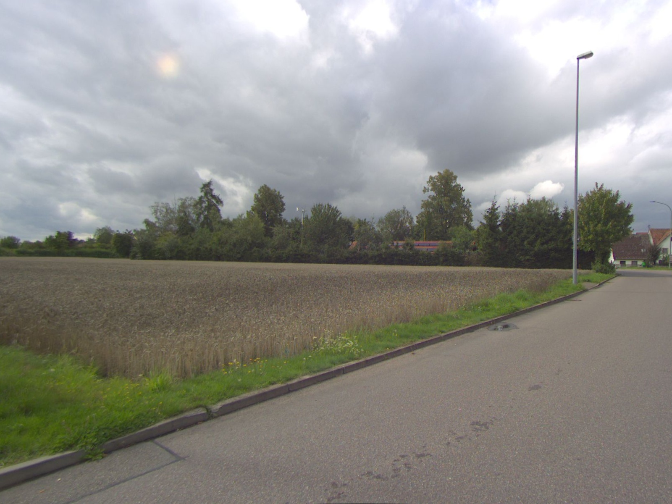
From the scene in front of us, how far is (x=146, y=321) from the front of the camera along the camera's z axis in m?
7.53

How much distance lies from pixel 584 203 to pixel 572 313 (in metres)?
37.9

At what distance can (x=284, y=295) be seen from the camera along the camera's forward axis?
11.4 metres

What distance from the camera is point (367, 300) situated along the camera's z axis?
1022 cm

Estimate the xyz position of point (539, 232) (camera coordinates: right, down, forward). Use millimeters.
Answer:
(25035, -2307, 49125)

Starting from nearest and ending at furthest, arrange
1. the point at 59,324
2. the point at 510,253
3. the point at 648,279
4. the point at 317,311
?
the point at 59,324
the point at 317,311
the point at 648,279
the point at 510,253

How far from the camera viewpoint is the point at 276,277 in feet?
51.2

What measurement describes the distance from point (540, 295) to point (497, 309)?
500 centimetres

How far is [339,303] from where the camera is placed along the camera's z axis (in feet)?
33.5

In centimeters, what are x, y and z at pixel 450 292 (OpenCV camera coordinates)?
(351, 119, 1243)

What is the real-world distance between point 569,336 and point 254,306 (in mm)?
6931

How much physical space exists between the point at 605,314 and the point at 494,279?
5643mm

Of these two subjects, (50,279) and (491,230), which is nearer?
(50,279)

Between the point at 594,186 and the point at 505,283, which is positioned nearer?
the point at 505,283

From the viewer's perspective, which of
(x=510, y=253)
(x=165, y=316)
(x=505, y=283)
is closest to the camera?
(x=165, y=316)

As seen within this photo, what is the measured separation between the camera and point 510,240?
164 ft

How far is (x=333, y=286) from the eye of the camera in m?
12.3

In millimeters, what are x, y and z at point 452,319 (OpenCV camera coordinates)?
(2694, 1493, 9338)

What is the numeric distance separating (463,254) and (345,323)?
4864 centimetres

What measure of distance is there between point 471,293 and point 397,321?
188 inches

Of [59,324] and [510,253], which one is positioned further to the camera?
[510,253]

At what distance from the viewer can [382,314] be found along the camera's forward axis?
973cm

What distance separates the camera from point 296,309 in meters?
9.19
